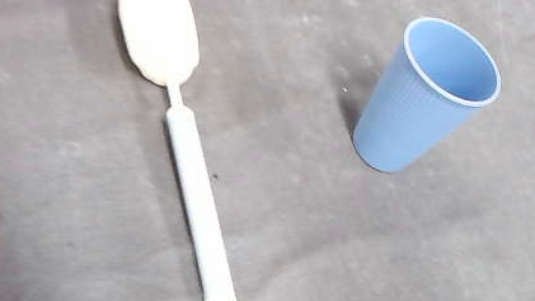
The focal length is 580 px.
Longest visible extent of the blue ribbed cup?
About 12.1 cm.

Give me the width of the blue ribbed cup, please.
About 7.1 cm.

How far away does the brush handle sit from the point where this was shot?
About 38.8 cm.

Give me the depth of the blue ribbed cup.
About 41.7 cm.

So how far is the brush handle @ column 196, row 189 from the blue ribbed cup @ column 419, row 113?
About 16.9 cm.

